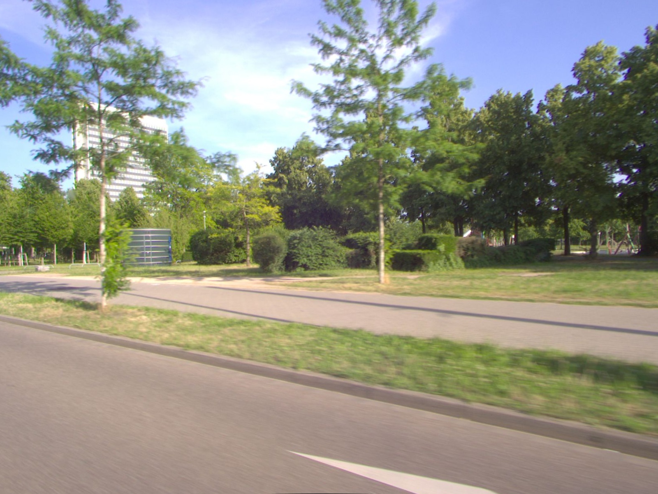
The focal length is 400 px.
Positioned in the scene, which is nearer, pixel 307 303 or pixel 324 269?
pixel 307 303

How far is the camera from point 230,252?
3090 cm

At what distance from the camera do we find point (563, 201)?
22.3 m

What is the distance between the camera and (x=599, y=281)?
1312 cm

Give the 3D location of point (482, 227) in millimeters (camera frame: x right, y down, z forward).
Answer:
(10092, -1245, 26840)

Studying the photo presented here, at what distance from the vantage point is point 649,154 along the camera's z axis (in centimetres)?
2164

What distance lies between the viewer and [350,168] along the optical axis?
45.4 feet

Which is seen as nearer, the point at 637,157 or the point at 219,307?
the point at 219,307

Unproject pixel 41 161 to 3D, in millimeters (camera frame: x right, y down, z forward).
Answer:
(-6873, -1966, 9533)

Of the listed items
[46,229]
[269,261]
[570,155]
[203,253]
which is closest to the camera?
[269,261]

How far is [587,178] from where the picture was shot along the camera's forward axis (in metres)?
22.3

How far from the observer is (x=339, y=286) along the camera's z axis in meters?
12.8

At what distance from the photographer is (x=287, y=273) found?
1913cm

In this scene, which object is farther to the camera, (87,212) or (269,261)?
(87,212)

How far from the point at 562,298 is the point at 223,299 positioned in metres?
8.35

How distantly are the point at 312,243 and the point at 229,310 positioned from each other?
39.0ft

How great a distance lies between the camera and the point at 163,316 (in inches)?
327

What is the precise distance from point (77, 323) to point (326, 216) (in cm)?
4004

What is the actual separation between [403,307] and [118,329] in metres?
5.64

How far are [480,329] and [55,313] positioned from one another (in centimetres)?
917

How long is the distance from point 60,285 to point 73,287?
2.05m

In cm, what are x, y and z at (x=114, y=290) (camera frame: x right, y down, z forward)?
(-485, 95, 901)

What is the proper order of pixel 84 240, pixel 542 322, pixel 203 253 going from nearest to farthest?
pixel 542 322, pixel 203 253, pixel 84 240
